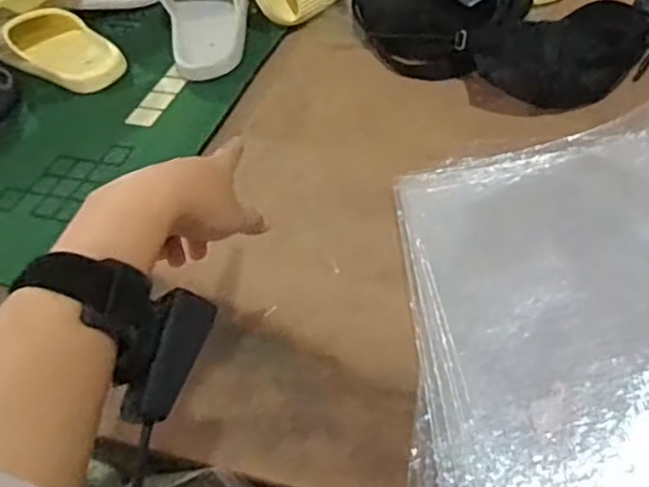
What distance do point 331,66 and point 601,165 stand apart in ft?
1.254

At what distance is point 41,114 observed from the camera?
0.872 metres

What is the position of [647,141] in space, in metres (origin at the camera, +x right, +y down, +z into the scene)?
(0.326, -0.102, 0.600)

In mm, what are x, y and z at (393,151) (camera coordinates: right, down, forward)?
(79, -103, 712)

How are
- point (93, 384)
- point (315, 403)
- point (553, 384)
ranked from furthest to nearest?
point (315, 403), point (553, 384), point (93, 384)

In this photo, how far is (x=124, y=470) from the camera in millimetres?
672

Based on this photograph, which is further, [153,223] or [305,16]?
[305,16]

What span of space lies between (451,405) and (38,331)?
316 millimetres

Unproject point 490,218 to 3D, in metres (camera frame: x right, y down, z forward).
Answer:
(0.162, -0.025, 0.610)

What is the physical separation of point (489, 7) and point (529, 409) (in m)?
0.511

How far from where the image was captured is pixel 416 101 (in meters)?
0.753

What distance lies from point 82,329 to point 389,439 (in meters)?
0.288

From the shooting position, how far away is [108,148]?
803mm

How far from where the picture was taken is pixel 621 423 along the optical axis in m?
0.475

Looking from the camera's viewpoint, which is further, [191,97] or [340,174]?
[191,97]

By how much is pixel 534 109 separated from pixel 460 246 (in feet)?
0.694

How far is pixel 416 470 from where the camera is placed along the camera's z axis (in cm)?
51.1

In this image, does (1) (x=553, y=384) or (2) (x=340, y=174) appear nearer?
(1) (x=553, y=384)

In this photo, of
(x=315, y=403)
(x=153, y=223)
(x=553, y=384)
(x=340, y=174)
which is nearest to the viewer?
(x=153, y=223)

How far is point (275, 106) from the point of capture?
0.811 meters

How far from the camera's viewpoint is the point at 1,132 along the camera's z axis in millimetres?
866

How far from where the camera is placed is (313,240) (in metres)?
0.668

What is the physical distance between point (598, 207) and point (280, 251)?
1.042 feet
